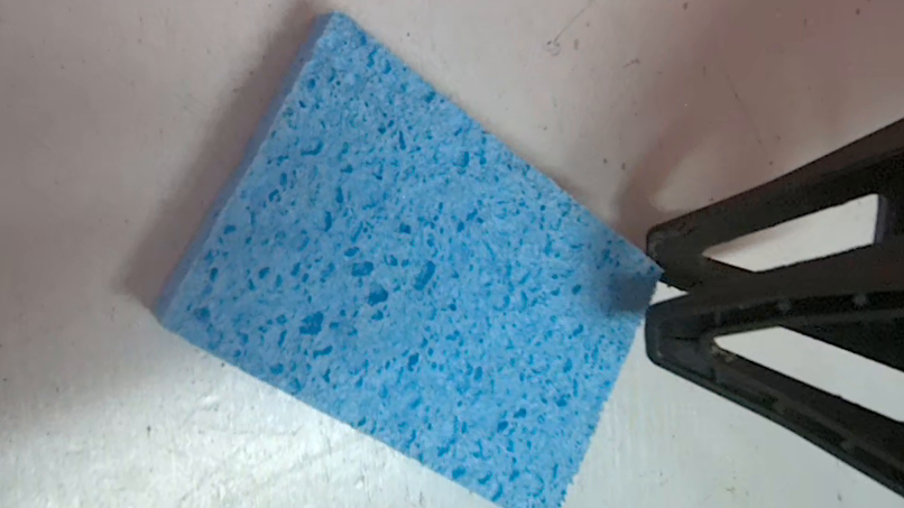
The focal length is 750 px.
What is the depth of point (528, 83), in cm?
21.4
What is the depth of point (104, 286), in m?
0.160
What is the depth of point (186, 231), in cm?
16.8
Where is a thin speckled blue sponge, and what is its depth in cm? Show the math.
Position in the image: (396, 274)
Endpoints: (348, 423), (507, 148)
Span in the image = sqrt((507 - 348)^2 + (423 - 148)^2) = 318 px
True span ≈ 7.5 cm
Depth = focal length * true span / span in the image = 750 * 7.5 / 318 = 17.7 cm
